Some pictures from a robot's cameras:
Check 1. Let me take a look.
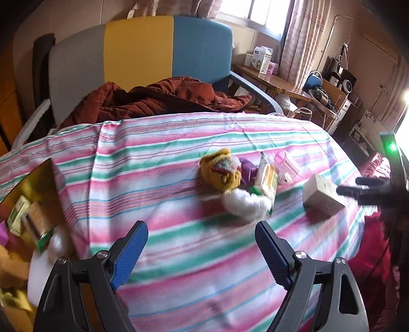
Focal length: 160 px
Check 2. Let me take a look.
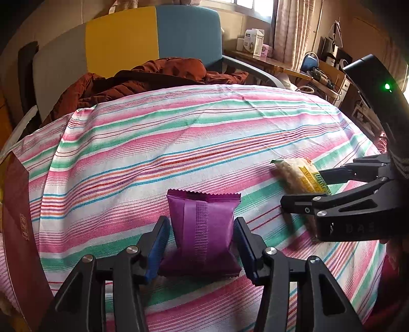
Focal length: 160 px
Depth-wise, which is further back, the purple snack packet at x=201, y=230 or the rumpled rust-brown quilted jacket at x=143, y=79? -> rumpled rust-brown quilted jacket
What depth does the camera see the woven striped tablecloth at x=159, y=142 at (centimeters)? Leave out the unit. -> 18.1
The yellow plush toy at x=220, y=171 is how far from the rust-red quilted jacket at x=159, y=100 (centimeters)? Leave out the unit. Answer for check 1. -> 36.3
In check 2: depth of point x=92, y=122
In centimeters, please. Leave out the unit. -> 20.9
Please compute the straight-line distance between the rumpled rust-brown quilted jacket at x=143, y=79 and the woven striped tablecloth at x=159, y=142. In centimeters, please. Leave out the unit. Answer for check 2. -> 30.1
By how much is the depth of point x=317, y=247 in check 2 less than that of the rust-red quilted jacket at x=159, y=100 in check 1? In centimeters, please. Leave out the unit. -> 33.0
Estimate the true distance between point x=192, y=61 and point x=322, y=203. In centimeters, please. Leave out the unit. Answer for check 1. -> 89.0
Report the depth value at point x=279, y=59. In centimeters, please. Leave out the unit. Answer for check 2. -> 99.4
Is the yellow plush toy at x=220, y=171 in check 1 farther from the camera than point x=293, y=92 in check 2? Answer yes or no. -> no
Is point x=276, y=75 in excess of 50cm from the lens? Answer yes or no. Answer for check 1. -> yes
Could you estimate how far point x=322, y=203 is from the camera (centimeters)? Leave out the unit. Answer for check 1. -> 24.7
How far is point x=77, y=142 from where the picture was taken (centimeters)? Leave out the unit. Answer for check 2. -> 18.3
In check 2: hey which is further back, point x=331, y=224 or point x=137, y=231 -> point x=137, y=231
